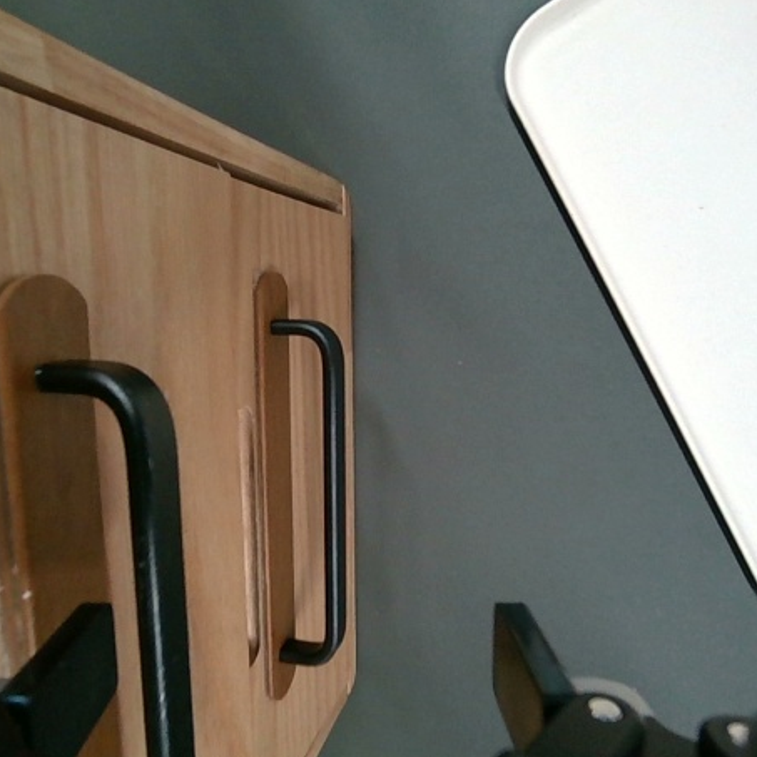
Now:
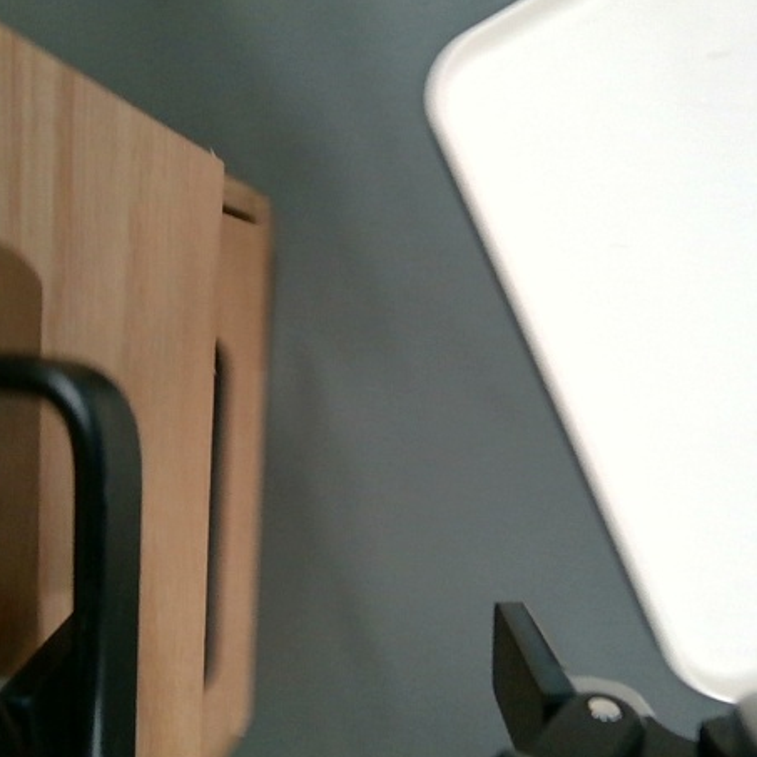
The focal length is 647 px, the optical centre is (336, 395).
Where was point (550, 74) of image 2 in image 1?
[626, 42]
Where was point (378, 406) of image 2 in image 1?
[467, 379]
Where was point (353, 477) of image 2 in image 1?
[446, 447]
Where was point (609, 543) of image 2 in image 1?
[701, 496]
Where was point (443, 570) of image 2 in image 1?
[538, 530]
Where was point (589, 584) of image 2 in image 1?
[682, 535]
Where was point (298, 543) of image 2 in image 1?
[395, 513]
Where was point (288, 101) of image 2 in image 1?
[362, 88]
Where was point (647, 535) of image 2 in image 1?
[739, 486]
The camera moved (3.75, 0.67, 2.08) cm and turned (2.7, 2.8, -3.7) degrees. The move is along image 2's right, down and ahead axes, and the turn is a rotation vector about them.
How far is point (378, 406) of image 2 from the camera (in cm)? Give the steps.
Match in image 1: (467, 379)
Lens distortion: small
With the camera's turn undone = (467, 379) rotated by (-2.7, -2.8, 3.7) degrees = (434, 417)
Shift in x = 434 − 378 = 56 px
Pixels from centre = 434 − 336 = 98 px
Depth = (focal length × move right − pixels from centre × move ahead) / shift = (647 × 3.75 − 98 × 2.08) / 56 = (2426.25 − 203.84) / 56 = 2222.41 / 56 = 39.7 cm
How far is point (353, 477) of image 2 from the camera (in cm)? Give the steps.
Match in image 1: (446, 447)
Lens distortion: small
With the camera's turn undone = (446, 447) rotated by (-2.7, -2.8, 3.7) degrees = (410, 483)
Shift in x = 410 − 353 = 57 px
Pixels from centre = 410 − 336 = 74 px
Depth = (focal length × move right − pixels from centre × move ahead) / shift = (647 × 3.75 − 74 × 2.08) / 57 = (2426.25 − 153.92) / 57 = 2272.33 / 57 = 39.9 cm
